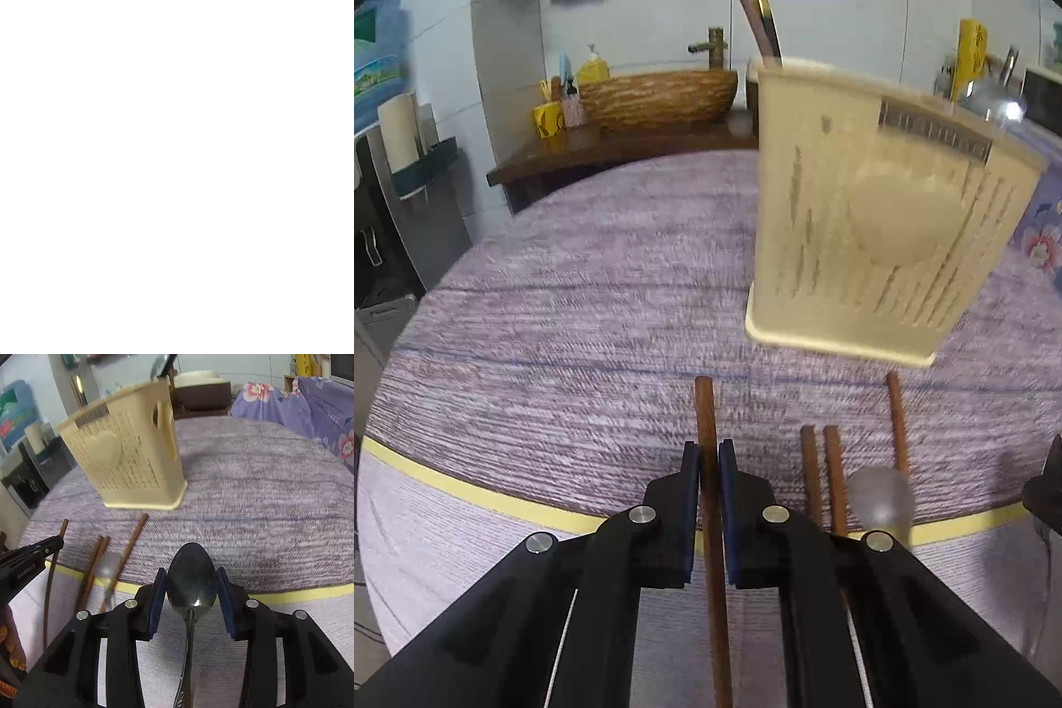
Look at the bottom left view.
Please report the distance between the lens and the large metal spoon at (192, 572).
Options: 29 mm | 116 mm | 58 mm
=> 116 mm
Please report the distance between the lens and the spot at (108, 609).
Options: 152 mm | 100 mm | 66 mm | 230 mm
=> 152 mm
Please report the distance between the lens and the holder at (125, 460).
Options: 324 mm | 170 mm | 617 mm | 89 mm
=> 170 mm
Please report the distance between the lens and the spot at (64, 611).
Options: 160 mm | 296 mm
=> 160 mm
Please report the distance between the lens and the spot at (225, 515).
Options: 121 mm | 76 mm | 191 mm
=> 191 mm
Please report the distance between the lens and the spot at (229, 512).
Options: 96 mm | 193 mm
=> 193 mm
